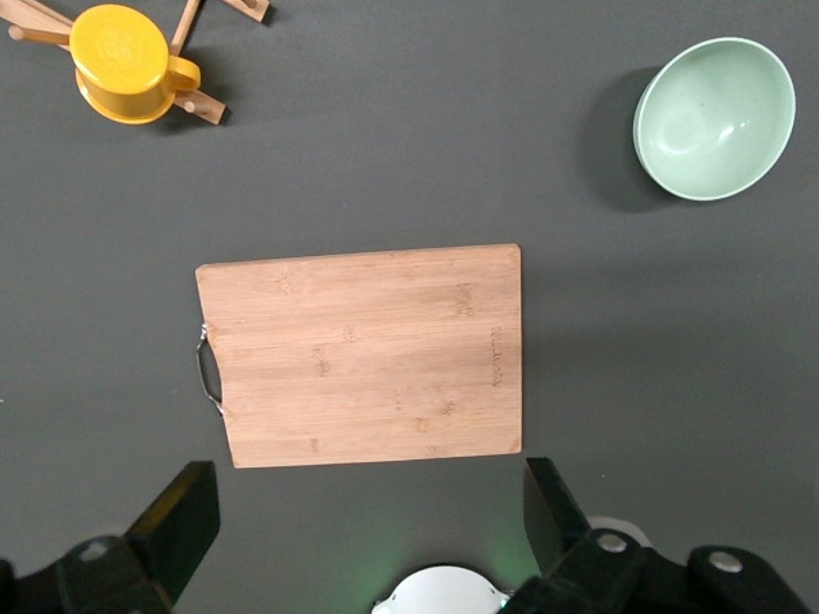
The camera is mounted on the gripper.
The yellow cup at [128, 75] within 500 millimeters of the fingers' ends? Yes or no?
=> yes
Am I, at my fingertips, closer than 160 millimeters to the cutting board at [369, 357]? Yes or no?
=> no
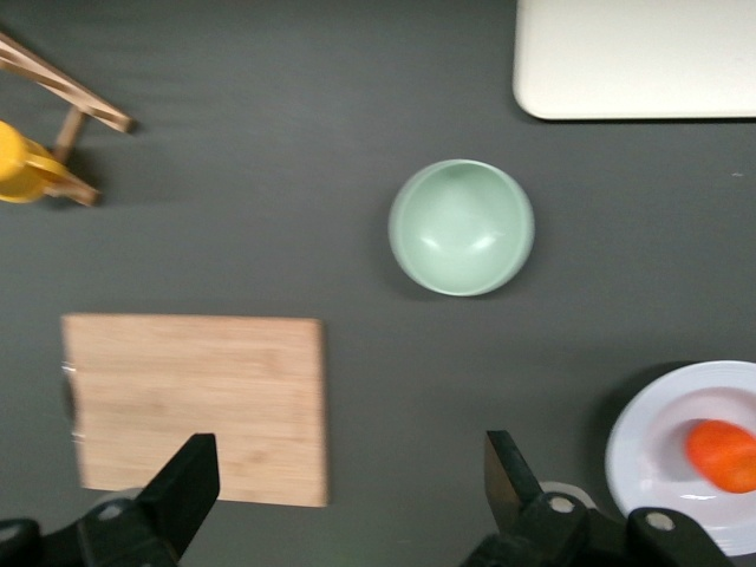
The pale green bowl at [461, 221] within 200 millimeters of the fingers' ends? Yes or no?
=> no
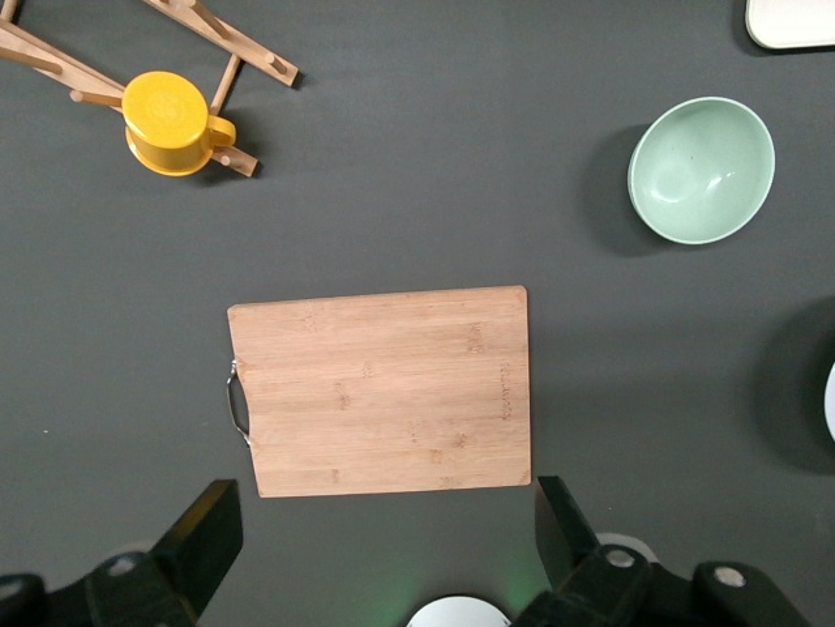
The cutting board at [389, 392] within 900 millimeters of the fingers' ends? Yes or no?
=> yes
